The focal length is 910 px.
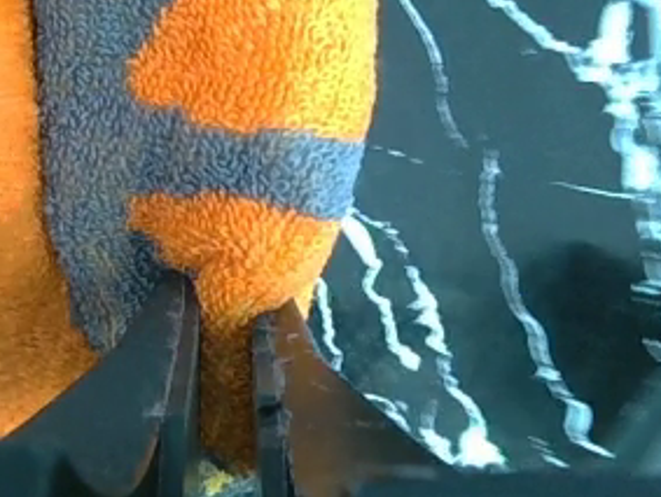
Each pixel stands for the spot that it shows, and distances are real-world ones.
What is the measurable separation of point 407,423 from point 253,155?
0.098 m

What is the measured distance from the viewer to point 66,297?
142 mm

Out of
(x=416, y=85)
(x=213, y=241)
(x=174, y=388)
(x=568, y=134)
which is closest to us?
(x=174, y=388)

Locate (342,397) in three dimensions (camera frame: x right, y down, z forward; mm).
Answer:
(1, 16, 98)

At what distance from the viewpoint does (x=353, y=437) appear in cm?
8.7

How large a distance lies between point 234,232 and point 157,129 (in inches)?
0.74

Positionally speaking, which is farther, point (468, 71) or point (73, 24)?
point (468, 71)

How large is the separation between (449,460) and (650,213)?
0.621 ft

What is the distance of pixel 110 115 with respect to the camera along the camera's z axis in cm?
13.2

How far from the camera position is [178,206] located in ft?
0.421

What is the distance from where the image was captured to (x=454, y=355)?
211mm

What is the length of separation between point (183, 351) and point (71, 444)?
32mm

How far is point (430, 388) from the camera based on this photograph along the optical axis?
8.16 inches

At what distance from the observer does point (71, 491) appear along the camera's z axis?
41 millimetres

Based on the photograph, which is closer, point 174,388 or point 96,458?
point 96,458

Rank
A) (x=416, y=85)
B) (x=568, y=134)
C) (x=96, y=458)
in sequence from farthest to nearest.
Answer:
(x=568, y=134)
(x=416, y=85)
(x=96, y=458)

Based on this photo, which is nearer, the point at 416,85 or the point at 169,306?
the point at 169,306

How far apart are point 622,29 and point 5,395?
18.1cm

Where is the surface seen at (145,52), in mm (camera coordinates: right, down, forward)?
(-27, -28, 128)

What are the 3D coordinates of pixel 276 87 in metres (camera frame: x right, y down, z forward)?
(-0.007, -0.022, 0.123)

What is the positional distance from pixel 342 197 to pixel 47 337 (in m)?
0.052

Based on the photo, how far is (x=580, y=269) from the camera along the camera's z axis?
0.237 metres

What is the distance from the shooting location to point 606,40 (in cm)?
23.8
